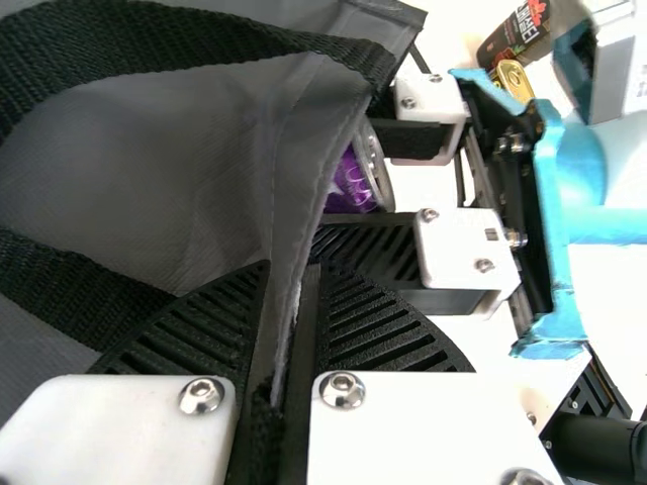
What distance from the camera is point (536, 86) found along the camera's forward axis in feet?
1.916

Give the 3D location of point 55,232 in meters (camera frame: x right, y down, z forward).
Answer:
(-0.137, -0.002, 0.199)

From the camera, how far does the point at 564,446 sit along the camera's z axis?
1.358 ft

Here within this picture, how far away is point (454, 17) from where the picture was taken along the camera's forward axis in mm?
523

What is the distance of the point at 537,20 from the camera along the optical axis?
0.433 metres

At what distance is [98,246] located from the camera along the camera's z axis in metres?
0.206

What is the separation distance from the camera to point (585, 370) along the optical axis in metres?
0.488

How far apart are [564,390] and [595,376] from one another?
79 mm

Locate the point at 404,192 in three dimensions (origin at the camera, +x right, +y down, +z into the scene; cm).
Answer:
(8.2, -4.4, 39.7)

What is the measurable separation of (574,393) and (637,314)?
0.198m

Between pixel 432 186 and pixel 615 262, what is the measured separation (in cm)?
36.0

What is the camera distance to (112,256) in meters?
0.208

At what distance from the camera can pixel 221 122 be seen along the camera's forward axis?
0.243 metres

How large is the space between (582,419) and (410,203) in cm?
30.2

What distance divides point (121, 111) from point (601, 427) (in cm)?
50.4

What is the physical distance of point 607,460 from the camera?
368mm

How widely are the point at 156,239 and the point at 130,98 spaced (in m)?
0.082

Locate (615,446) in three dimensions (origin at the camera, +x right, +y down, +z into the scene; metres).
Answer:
(0.273, 0.197, 0.367)
